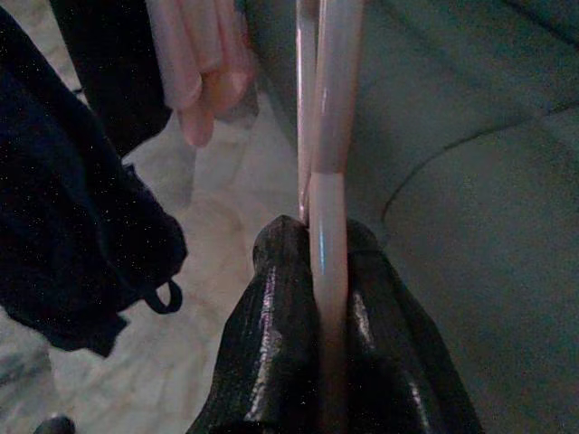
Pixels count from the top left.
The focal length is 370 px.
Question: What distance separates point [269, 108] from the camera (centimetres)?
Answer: It's roughly 103.8 cm from the lens.

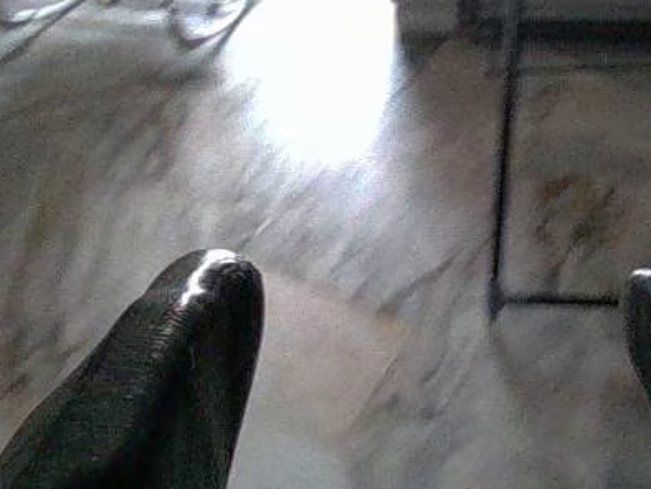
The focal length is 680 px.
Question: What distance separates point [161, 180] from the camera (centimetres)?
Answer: It's roughly 113.9 cm from the lens.

